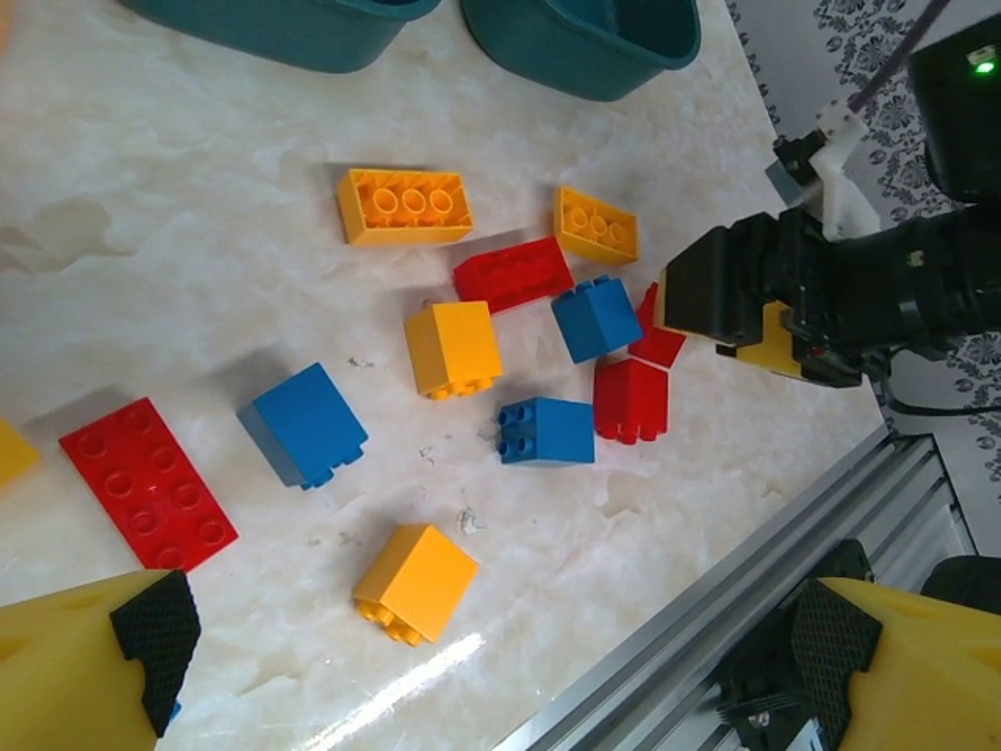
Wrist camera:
Operator: Of the two upright gridlines in a rule-of-thirds overlay, which one, right or left, is closer to the blue brick at pixel x=305, y=423?
1. right
2. left
Robot: 2
Operator: Taking image rows numbered from the top, is the row of the long yellow brick at pixel x=407, y=205 minus the row of the blue brick at pixel x=305, y=423 positive or negative?
1. positive
2. negative
Robot: 2
